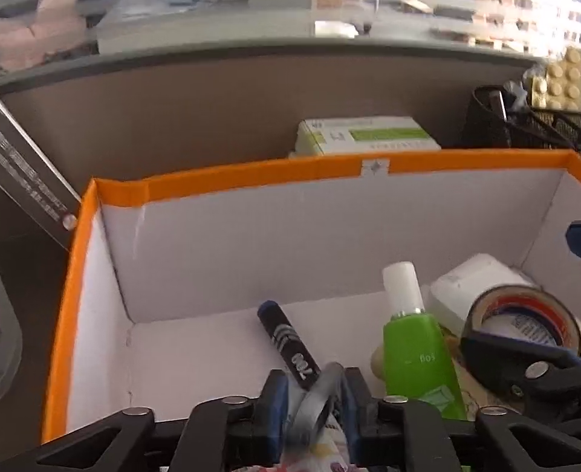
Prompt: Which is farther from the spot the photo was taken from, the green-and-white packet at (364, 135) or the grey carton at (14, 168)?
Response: It's the green-and-white packet.

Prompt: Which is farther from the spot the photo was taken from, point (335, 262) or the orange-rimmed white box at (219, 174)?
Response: It's point (335, 262).

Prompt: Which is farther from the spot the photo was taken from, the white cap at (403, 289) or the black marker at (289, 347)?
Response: It's the black marker.

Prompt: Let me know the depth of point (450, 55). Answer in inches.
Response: I'd estimate 12.7 in.

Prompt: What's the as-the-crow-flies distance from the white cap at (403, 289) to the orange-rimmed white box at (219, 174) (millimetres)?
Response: Approximately 100 mm.

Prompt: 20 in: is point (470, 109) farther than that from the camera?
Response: no

